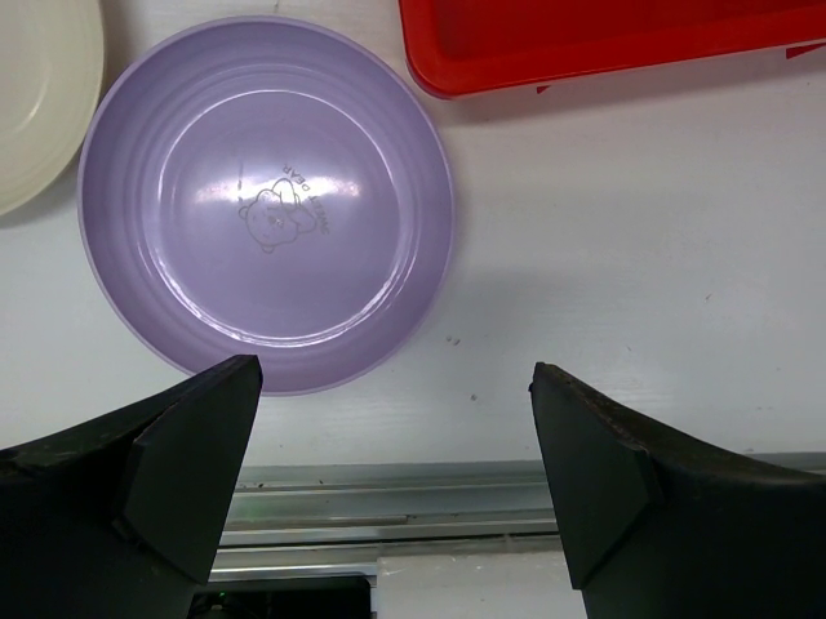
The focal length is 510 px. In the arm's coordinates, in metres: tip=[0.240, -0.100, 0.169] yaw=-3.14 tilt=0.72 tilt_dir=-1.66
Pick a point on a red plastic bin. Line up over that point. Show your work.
Red plastic bin: at (469, 45)
Going straight down, the gripper lands at: (382, 299)
Error right in the picture: about 0.047 m
Error up in the picture: about 0.141 m
Picture right, in the arm's axes = (cos(yaw), sin(yaw)) = (cos(-3.14), sin(-3.14)) = (-1.000, -0.002)
Picture up, in the arm's axes = (-sin(yaw), cos(yaw)) = (0.002, -1.000)
Move = error right * picture right + error up * picture up = 0.047 * (-1.000, -0.002) + 0.141 * (0.002, -1.000) = (-0.047, -0.141) m
New position = tip + move = (0.240, -0.100) + (-0.047, -0.141) = (0.193, -0.241) m
Distance to move = sqrt((-0.047)^2 + (-0.141)^2) = 0.149 m
Lined up to begin with (within 0.02 m)? 0.149 >= 0.02, so no
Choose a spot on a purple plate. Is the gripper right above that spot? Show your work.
Purple plate: at (265, 192)
Going straight down, the gripper lands at: (382, 299)
Error right in the picture: about -0.067 m
Error up in the picture: about 0.060 m
Picture right, in the arm's axes = (cos(yaw), sin(yaw)) = (cos(-3.14), sin(-3.14)) = (-1.000, -0.002)
Picture up, in the arm's axes = (-sin(yaw), cos(yaw)) = (0.002, -1.000)
Move = error right * picture right + error up * picture up = -0.067 * (-1.000, -0.002) + 0.060 * (0.002, -1.000) = (0.067, -0.060) m
New position = tip + move = (0.240, -0.100) + (0.067, -0.060) = (0.307, -0.160) m
Distance to move = sqrt(0.067^2 + (-0.060)^2) = 0.090 m
Lined up (within 0.02 m)? 0.090 >= 0.02, so no
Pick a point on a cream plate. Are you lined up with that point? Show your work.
Cream plate: at (49, 38)
Going straight down, the gripper lands at: (382, 299)
Error right in the picture: about -0.177 m
Error up in the picture: about 0.139 m
Picture right, in the arm's axes = (cos(yaw), sin(yaw)) = (cos(-3.14), sin(-3.14)) = (-1.000, -0.002)
Picture up, in the arm's axes = (-sin(yaw), cos(yaw)) = (0.002, -1.000)
Move = error right * picture right + error up * picture up = -0.177 * (-1.000, -0.002) + 0.139 * (0.002, -1.000) = (0.177, -0.139) m
New position = tip + move = (0.240, -0.100) + (0.177, -0.139) = (0.417, -0.239) m
Distance to move = sqrt(0.177^2 + (-0.139)^2) = 0.225 m
Lined up (within 0.02 m)? 0.225 >= 0.02, so no
